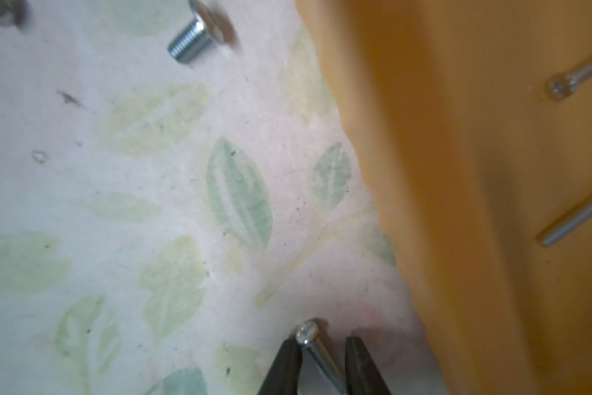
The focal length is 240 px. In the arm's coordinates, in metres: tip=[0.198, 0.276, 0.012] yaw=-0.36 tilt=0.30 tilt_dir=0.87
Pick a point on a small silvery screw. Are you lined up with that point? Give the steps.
Small silvery screw: pixel (307, 334)
Where the gripper would land: (317, 348)
Offset right in the picture ≈ -0.004 m
Offset up in the picture ≈ 0.005 m
Picture right, in the arm's axes = (cos(yaw), sin(yaw)) = (cos(-0.36), sin(-0.36)) = (0.936, -0.352)
Picture up, in the arm's axes = (-sin(yaw), cos(yaw)) = (0.352, 0.936)
Move = offset right × picture right + offset up × picture up = -0.004 × (0.936, -0.352) + 0.005 × (0.352, 0.936) = (-0.002, 0.006) m
New position = tip + move = (0.198, 0.276) + (-0.002, 0.006) = (0.196, 0.282) m
Distance to move = √((-0.002)² + 0.006²) = 0.006 m
Lined up (within 0.02 m)? 0.006 < 0.02, so yes
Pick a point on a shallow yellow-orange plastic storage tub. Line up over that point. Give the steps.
Shallow yellow-orange plastic storage tub: pixel (480, 157)
Where the gripper would land: (317, 348)
Offset right in the picture ≈ 0.065 m
Offset up in the picture ≈ 0.069 m
Picture right, in the arm's axes = (cos(yaw), sin(yaw)) = (cos(-0.36), sin(-0.36)) = (0.936, -0.352)
Picture up, in the arm's axes = (-sin(yaw), cos(yaw)) = (0.352, 0.936)
Move = offset right × picture right + offset up × picture up = 0.065 × (0.936, -0.352) + 0.069 × (0.352, 0.936) = (0.085, 0.042) m
New position = tip + move = (0.198, 0.276) + (0.085, 0.042) = (0.283, 0.318) m
Distance to move = √(0.085² + 0.042²) = 0.095 m
Lined up to begin with (within 0.02 m)? 0.095 ≥ 0.02, so no
